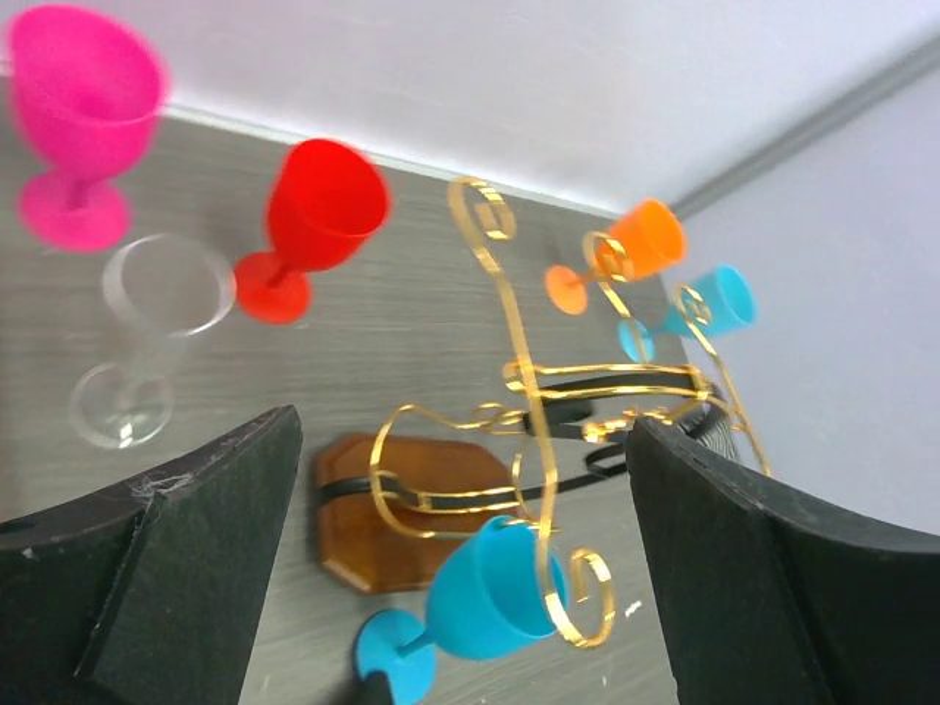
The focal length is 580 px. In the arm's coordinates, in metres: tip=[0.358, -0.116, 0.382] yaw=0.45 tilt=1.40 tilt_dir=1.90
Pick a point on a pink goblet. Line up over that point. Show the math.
Pink goblet: at (90, 81)
Spot straight below the gripper: (188, 568)
Offset right in the image ≈ -0.147 m
Offset up in the image ≈ 0.289 m
Image right, in the arm's axes = (cos(yaw), sin(yaw)) = (cos(0.45), sin(0.45)) = (0.900, 0.435)
Image up, in the arm's axes = (-sin(yaw), cos(yaw)) = (-0.435, 0.900)
Move = offset right × image right + offset up × image up = -0.147 × (0.900, 0.435) + 0.289 × (-0.435, 0.900) = (-0.258, 0.196) m
New position = tip + move = (0.358, -0.116) + (-0.258, 0.196) = (0.100, 0.080) m
Distance to move = √((-0.258)² + 0.196²) = 0.324 m
Lined up before the move (within 0.02 m)? 0.324 ≥ 0.02, so no
